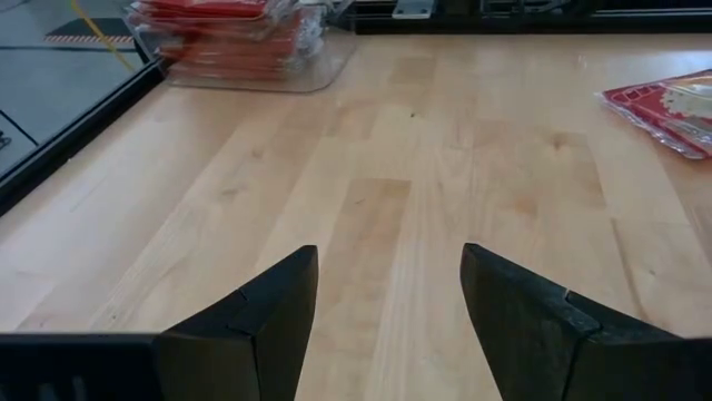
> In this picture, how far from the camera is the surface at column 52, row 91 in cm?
249.3
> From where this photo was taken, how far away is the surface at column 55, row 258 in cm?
27.5
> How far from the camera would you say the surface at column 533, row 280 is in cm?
7.9
